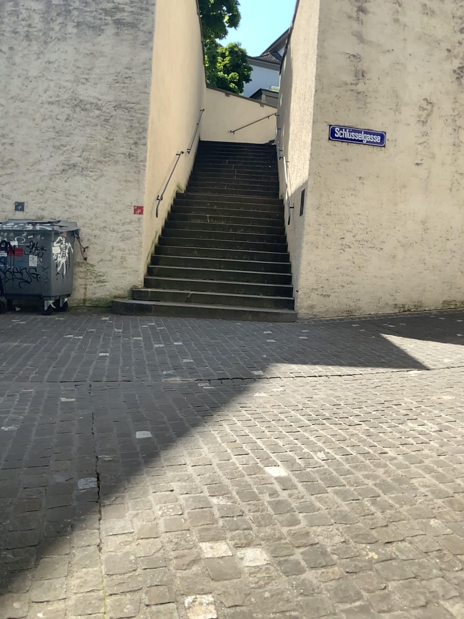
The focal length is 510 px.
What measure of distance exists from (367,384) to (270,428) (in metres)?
1.40

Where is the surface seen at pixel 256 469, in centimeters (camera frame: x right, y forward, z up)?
(11, 240, -75)

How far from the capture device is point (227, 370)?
14.9 feet

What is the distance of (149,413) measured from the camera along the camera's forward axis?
10.5 ft

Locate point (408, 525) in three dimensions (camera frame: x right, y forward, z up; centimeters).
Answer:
(67, 197, -83)

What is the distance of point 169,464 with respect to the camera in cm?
240

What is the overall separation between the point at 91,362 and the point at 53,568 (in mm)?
3112

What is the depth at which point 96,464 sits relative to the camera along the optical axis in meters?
2.36

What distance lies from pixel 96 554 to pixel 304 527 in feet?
2.46

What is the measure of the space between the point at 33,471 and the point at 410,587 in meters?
1.59

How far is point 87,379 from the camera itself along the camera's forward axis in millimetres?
4008

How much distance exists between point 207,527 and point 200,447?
78 cm

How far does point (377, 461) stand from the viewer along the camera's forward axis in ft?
8.34

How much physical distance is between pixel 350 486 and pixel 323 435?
0.64 metres

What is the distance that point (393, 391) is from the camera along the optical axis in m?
3.87

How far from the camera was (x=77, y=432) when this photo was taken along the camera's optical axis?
2.78 m

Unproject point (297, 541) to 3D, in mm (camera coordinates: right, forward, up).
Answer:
(227, 1816, -828)

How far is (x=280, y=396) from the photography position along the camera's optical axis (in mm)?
3715
